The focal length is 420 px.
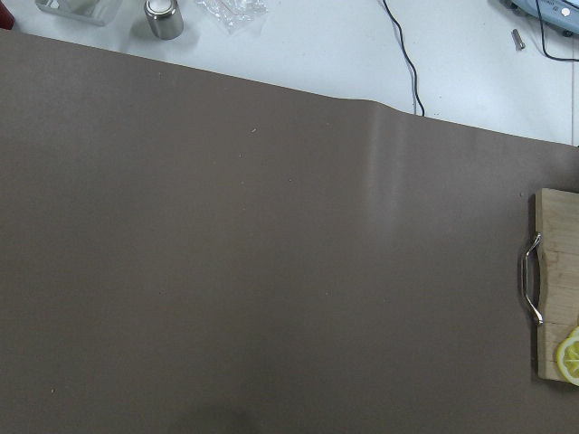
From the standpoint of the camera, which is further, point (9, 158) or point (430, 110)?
point (430, 110)

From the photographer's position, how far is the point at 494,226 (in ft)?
1.829

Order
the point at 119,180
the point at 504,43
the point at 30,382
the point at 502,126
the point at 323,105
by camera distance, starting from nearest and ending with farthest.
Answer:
the point at 30,382 < the point at 119,180 < the point at 323,105 < the point at 502,126 < the point at 504,43

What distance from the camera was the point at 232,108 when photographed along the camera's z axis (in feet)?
1.954

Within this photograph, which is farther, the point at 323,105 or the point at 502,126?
the point at 502,126

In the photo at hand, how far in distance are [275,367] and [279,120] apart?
0.328 metres

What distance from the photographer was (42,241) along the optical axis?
1.733ft

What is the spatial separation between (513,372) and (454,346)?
0.075 metres

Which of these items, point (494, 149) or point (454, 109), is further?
point (454, 109)

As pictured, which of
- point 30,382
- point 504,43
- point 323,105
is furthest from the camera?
point 504,43

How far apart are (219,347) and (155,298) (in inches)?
3.89

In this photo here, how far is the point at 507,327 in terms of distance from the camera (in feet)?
1.702

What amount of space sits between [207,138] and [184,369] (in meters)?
0.300

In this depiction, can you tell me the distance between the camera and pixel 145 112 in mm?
589

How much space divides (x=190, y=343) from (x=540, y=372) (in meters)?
0.417

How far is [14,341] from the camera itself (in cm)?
49.2

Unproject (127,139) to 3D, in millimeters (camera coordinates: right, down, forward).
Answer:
(-222, -109, 575)

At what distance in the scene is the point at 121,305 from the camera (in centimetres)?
50.9

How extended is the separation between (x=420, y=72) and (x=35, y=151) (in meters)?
0.627

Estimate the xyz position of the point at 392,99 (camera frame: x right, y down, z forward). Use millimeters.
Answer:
(177, -208, 731)

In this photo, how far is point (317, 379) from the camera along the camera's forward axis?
1.617ft

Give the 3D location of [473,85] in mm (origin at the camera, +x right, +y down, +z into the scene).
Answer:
(326, -238, 746)

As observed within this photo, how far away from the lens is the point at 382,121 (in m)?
0.598
